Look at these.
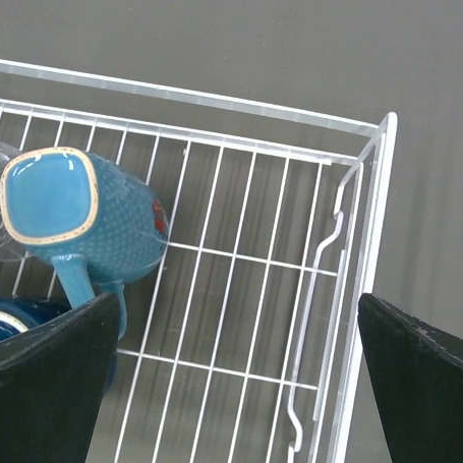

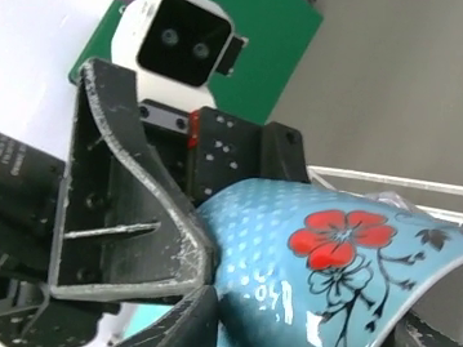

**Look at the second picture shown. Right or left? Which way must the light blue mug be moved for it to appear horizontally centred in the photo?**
left

